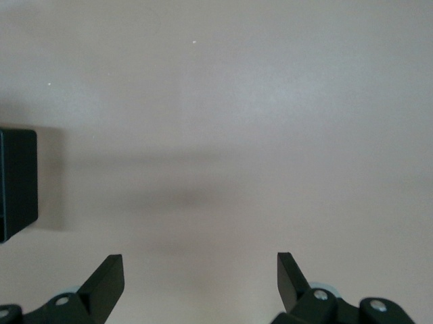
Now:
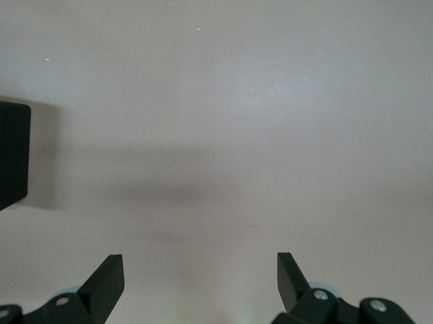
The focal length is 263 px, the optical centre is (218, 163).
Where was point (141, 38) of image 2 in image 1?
[139, 56]
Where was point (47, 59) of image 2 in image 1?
[49, 84]
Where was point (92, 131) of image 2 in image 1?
[97, 151]
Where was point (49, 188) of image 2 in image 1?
[58, 210]
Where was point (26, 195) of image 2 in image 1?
[37, 218]
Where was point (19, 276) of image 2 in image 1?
[35, 298]
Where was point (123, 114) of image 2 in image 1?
[126, 132]
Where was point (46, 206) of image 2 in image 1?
[57, 227]
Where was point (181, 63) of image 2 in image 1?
[180, 76]
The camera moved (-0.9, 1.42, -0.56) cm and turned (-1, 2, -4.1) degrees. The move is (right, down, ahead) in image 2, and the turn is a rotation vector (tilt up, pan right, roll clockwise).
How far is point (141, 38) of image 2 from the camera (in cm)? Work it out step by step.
Same point in image 1: (139, 56)
Lens distortion: small
Corrected for the turn = (139, 56) rotated by (1, -2, 4.1) degrees = (136, 44)
Shift in y = 44 - 38 = 6 px, too small to triangulate
Depth by eye ~ 55.5 cm
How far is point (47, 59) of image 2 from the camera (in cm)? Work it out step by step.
Same point in image 1: (49, 84)
Lens distortion: small
Corrected for the turn = (49, 84) rotated by (1, -2, 4.1) degrees = (41, 64)
Shift in x = 41 - 47 = -6 px, too small to triangulate
Depth by eye ~ 57.1 cm
